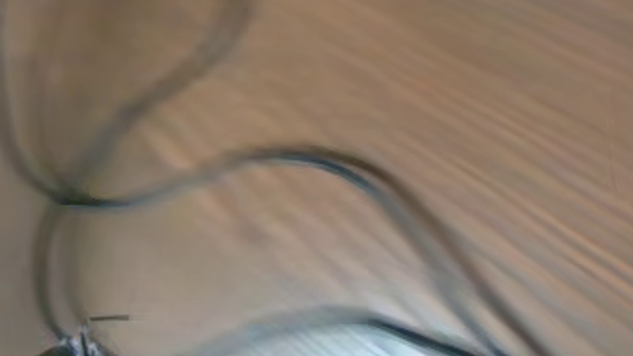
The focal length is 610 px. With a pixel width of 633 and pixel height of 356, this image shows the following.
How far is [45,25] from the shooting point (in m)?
0.428

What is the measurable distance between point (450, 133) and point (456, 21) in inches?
2.16

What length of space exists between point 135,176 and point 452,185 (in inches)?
7.60

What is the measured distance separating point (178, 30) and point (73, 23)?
0.303 feet

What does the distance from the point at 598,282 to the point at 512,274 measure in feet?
0.114

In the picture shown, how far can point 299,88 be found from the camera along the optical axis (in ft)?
1.057

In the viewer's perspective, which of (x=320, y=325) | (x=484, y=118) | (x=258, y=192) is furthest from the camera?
(x=258, y=192)

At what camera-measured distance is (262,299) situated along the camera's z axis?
31.3 centimetres

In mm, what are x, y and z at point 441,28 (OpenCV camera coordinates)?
(61, -72, 289)

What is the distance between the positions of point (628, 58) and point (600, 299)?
0.333 ft

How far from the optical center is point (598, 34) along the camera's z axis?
0.253 meters

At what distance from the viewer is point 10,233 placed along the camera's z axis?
413mm

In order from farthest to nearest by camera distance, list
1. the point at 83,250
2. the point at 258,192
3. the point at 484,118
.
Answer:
the point at 83,250, the point at 258,192, the point at 484,118

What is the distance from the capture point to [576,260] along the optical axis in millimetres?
244

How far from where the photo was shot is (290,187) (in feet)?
1.034

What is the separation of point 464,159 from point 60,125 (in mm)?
268

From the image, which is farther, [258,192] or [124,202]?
[124,202]

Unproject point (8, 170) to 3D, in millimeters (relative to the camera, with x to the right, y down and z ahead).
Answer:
(-207, -5, 424)

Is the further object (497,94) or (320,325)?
(320,325)

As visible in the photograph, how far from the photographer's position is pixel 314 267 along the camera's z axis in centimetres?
30.2

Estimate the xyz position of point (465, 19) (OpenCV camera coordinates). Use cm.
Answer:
(7.1, -7.6, 28.4)

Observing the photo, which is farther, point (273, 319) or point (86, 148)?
point (86, 148)

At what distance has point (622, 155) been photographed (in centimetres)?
24.2
